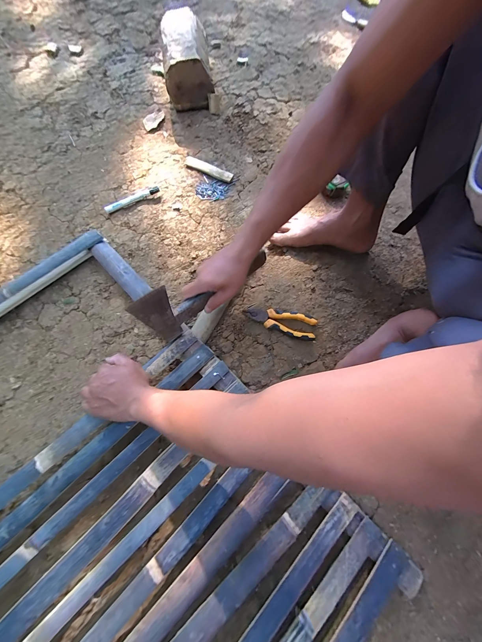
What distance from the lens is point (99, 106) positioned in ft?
2.52

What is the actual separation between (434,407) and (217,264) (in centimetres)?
35.7

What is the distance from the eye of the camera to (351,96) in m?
0.28

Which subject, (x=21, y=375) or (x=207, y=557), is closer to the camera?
(x=207, y=557)

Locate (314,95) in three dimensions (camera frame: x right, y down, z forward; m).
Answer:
(0.244, -0.749, 0.806)

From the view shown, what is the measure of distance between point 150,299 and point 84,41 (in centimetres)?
119.5

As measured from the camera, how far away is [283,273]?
558 mm

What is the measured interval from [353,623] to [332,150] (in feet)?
2.21

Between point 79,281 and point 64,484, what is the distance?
40.3 cm

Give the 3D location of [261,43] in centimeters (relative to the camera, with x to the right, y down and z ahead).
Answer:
(7.6, -103.8, 91.0)

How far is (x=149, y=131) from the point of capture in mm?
735

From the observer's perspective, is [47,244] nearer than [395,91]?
No

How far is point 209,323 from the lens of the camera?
510 millimetres

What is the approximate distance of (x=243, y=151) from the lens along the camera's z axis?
2.363 feet

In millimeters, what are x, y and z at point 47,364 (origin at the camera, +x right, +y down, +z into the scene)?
(-399, 89, 503)

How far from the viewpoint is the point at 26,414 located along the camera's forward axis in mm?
473

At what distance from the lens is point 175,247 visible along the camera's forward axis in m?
0.59

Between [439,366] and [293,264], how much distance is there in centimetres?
46.2

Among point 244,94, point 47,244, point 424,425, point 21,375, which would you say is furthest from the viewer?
point 244,94

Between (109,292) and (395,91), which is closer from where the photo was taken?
(395,91)

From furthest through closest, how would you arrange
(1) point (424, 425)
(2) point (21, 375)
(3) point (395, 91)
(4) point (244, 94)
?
(4) point (244, 94)
(2) point (21, 375)
(3) point (395, 91)
(1) point (424, 425)

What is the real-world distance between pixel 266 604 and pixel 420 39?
72.9cm

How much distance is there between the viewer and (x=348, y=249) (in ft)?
1.87
